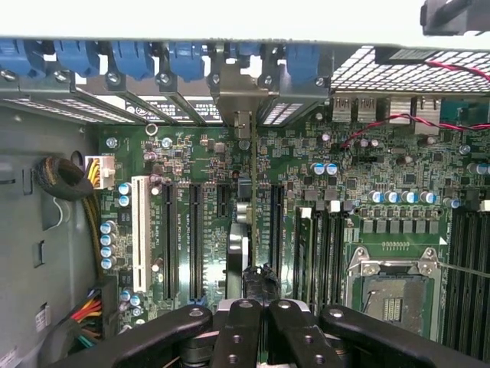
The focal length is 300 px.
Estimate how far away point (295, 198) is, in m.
0.23
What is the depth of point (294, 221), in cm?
23.3
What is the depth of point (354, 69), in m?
0.15
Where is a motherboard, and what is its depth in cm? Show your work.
Position in the image: (349, 221)
Edges: (102, 209), (451, 223)
Apparent span = sqrt((451 - 102)**2 + (223 - 209)**2) = 349 px
Physical span ~ 27.3 cm
Depth = focal length * physical span / apparent span = 300 * 27.3 / 349 = 23.5 cm
